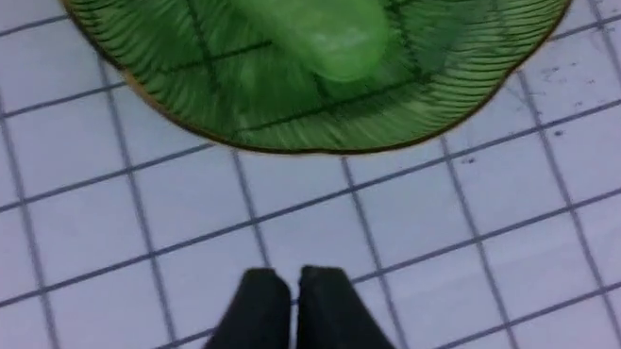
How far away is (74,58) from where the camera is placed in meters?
0.387

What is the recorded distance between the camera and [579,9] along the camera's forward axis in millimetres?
419

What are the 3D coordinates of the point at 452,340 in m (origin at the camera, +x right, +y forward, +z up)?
(0.063, 0.387, -0.074)

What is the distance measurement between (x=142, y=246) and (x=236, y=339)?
0.290 m

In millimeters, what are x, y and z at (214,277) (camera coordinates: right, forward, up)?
(-42, 379, -46)

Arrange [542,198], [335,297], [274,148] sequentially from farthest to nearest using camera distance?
[542,198] → [274,148] → [335,297]

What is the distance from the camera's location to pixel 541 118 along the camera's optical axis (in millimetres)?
409

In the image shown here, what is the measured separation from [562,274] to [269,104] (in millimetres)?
155

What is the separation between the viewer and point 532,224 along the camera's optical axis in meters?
0.400

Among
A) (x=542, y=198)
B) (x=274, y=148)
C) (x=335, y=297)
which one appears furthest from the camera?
(x=542, y=198)

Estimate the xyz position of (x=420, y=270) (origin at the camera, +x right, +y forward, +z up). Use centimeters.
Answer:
(4.9, 39.0, -4.3)

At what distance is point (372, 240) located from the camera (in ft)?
1.279

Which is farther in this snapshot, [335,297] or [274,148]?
[274,148]

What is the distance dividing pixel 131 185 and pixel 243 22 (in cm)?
9.2

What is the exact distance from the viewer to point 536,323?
39.3 centimetres

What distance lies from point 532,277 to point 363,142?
0.103 meters

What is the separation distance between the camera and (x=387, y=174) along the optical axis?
396 millimetres

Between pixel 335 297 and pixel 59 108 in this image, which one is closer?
pixel 335 297

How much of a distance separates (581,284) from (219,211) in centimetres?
16.8

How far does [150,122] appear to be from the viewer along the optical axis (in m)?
0.386

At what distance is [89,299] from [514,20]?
0.757ft

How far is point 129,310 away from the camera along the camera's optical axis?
1.221 feet
